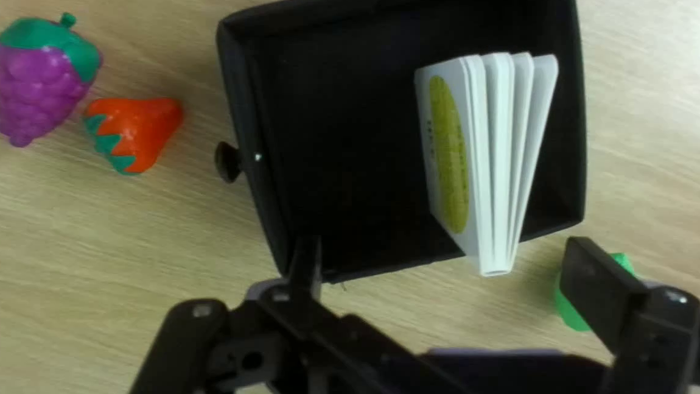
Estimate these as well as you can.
Tell me how far it is between the spot at (143, 36) and the spot at (178, 206). I need it in inches.
=> 4.2 in
Tell me how far it is between the spot at (520, 298) and the spot at (252, 275). I need it in inches.
=> 7.6 in
Tell me how far it is between the spot at (87, 212) and the spot at (619, 46). I need it in inches.
=> 14.0 in
What is the distance between the camera and the spot at (408, 382)? I need it in inches.
=> 3.0 in
